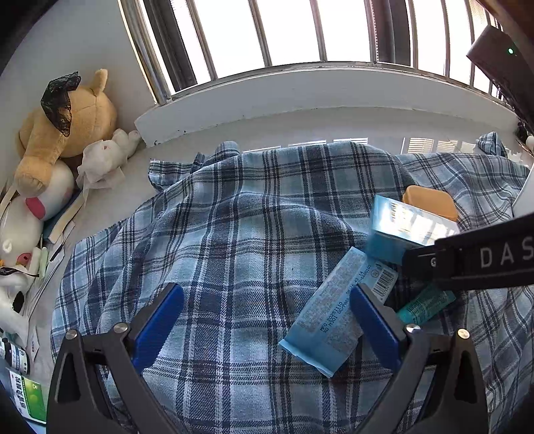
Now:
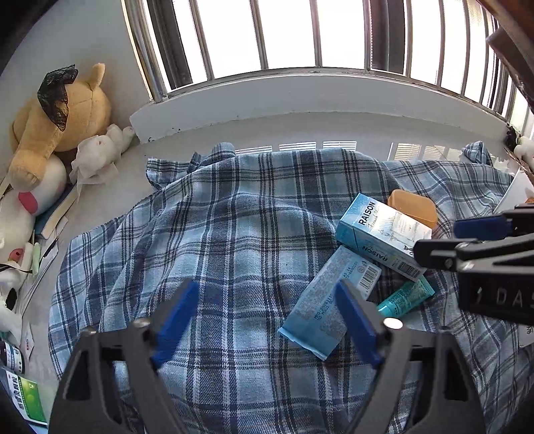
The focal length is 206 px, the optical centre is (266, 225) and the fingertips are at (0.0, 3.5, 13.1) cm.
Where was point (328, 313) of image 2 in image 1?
[335, 325]
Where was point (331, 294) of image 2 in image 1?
[341, 302]
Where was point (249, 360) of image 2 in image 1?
[246, 374]
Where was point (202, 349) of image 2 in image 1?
[195, 360]
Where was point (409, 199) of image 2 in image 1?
[425, 195]
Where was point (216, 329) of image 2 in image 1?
[211, 339]
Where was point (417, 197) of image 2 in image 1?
[434, 192]
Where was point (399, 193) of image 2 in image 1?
[415, 188]
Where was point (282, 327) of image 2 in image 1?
[285, 339]
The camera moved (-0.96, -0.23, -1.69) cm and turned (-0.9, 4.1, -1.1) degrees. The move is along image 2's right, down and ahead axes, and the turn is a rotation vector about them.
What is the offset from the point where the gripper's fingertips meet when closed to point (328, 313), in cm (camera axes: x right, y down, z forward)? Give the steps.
In image 1: (335, 325)
Lens distortion: too large to triangulate
Depth ≈ 12.4 cm
Right of the camera ≈ 4.1 cm
Down from the camera ≈ 5.9 cm
Offset = (right, down, depth) - fingertips = (4.1, 5.9, 12.4) - (0.0, 3.5, 13.1) = (4.1, 2.4, -0.7) cm
Between the fingers? no
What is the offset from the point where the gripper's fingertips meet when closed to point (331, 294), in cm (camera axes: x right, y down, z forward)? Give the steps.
In image 1: (341, 302)
Lens distortion: too large to triangulate
Depth ≈ 13.2 cm
Right of the camera ≈ 4.5 cm
Down from the camera ≈ 4.7 cm
Offset = (right, down, depth) - fingertips = (4.5, 4.7, 13.2) - (0.0, 3.5, 13.1) = (4.5, 1.2, 0.1) cm
Between the fingers? maybe
